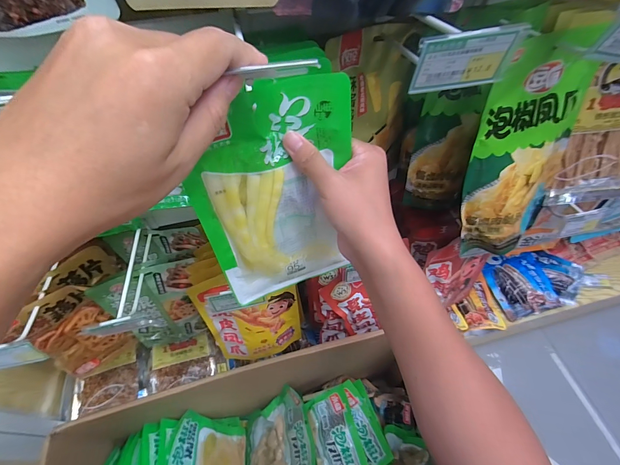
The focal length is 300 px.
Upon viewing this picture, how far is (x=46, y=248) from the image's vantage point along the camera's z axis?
0.128 meters

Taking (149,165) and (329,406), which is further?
(329,406)

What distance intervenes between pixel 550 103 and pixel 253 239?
14.65 inches

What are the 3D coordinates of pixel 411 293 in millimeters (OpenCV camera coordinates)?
(82, 49, 241)

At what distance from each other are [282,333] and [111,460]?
0.366 meters

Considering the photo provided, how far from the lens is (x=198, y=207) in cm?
28.6

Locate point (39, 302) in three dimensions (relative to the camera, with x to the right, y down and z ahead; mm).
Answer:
(-402, 103, 460)

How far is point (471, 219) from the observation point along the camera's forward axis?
403mm

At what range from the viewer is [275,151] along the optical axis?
0.874 ft

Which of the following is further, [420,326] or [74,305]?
[74,305]

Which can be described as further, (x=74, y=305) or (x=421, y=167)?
(x=74, y=305)

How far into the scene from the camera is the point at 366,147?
261 millimetres

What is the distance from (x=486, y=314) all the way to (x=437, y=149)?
50.8 cm

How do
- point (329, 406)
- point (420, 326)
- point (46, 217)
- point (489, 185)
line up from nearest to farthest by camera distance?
point (46, 217) → point (420, 326) → point (489, 185) → point (329, 406)

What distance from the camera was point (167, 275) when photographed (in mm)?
518

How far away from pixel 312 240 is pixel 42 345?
496mm

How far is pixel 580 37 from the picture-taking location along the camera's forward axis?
0.300m

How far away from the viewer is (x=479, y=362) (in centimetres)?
25.0

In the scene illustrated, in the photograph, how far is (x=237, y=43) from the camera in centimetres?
15.9

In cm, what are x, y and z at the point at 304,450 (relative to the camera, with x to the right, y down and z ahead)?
(-0.9, 40.4, 56.3)

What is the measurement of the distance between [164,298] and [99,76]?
0.490 meters

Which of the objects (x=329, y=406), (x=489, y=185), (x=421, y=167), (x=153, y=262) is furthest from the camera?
(x=329, y=406)

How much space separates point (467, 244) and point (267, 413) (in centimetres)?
54.8
